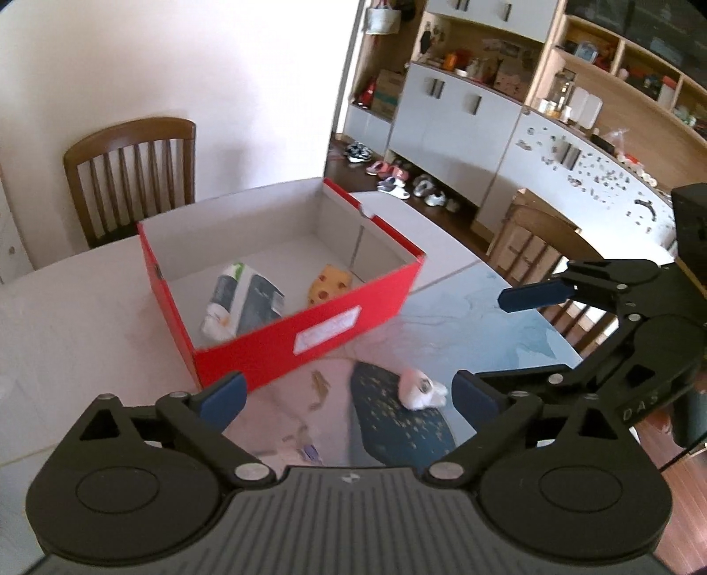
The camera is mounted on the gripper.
**Question:** Which is more close to camera, the spot at pixel (398, 314) or the spot at pixel (477, 112)? Tell me briefly.
**Answer:** The spot at pixel (398, 314), by the look of it.

**Question:** please estimate depth for the spot at pixel (390, 340)
Tell me briefly.
**Answer:** I'd estimate 424 millimeters.

**Question:** whether the spot at pixel (337, 34) is farther from the viewer than the spot at pixel (131, 429)
(yes/no)
**Answer:** Yes.

**Question:** Verify: the spot at pixel (305, 52) has smaller depth from the camera than the spot at pixel (455, 43). (yes/no)
**Answer:** Yes.

**Question:** what's the real distance the spot at pixel (455, 43) to the spot at pixel (131, 429)
Tell me briefly.
**Answer:** I'd say 2958 millimeters.

